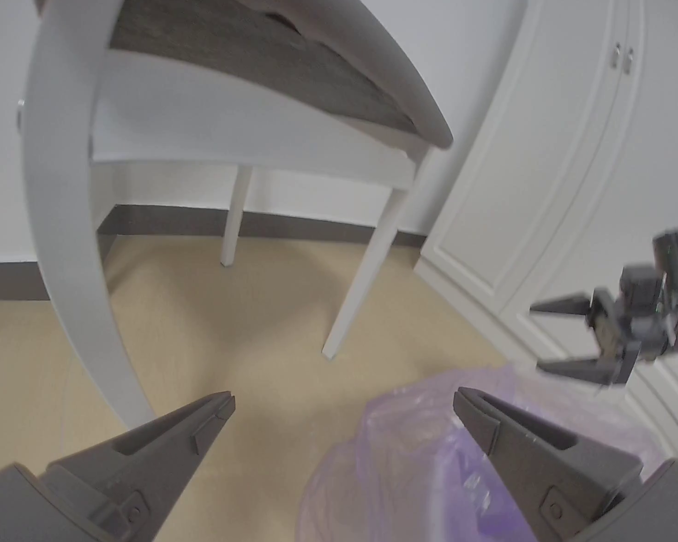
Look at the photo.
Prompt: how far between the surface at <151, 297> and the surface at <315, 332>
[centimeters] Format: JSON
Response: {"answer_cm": 36.7}

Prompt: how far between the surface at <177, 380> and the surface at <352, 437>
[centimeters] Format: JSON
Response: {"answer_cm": 29.6}

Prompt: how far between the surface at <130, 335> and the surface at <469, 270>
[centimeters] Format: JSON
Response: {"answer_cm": 95.8}

